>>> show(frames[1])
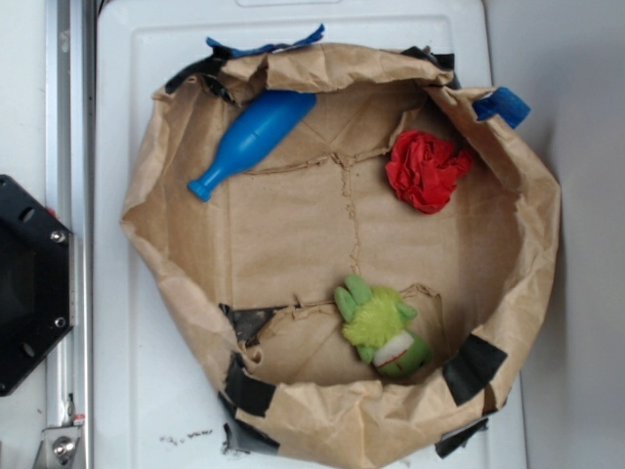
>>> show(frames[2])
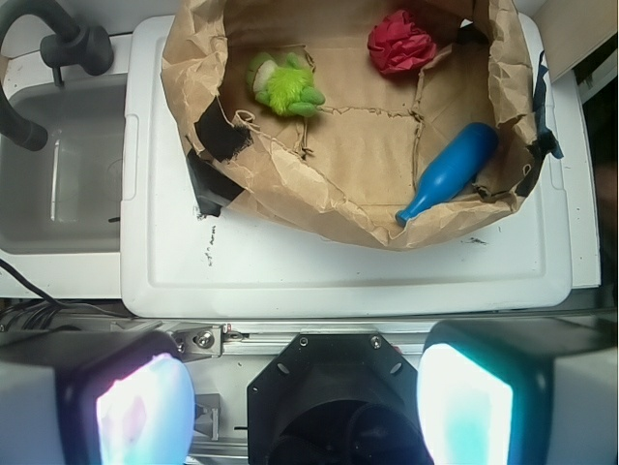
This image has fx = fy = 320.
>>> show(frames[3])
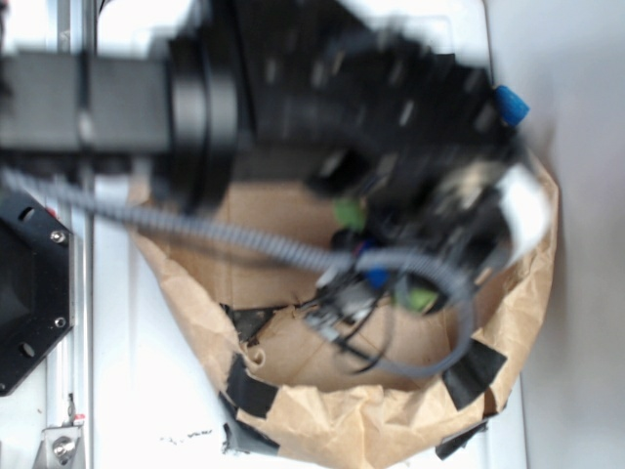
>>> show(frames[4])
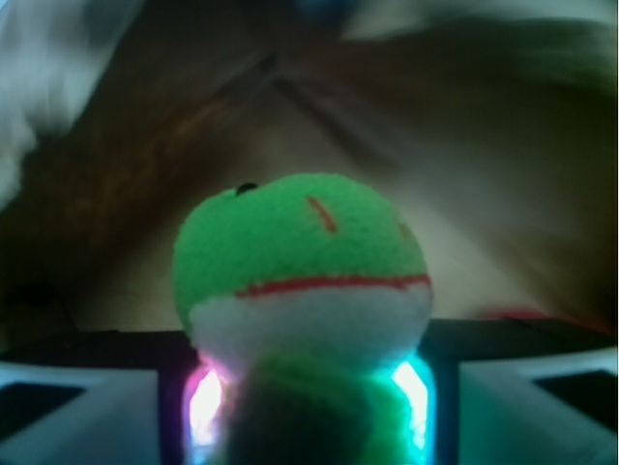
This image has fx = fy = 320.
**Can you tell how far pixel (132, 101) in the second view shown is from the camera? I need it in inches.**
11.6 inches

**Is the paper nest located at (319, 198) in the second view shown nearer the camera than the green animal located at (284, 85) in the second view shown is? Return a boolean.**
True

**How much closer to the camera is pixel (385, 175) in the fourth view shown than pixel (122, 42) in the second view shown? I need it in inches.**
7.0 inches

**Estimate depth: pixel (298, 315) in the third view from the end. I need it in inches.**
11.0 inches

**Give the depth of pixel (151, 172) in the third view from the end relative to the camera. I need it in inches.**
11.5 inches

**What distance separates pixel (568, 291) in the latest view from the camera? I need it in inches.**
4.9 inches

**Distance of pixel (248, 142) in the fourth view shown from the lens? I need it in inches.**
5.9 inches

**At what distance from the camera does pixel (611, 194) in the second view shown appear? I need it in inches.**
11.0 inches

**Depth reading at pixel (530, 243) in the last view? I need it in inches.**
5.0 inches

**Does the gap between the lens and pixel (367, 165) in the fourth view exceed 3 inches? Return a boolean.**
True

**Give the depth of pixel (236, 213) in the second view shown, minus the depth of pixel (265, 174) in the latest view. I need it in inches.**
5.6 inches

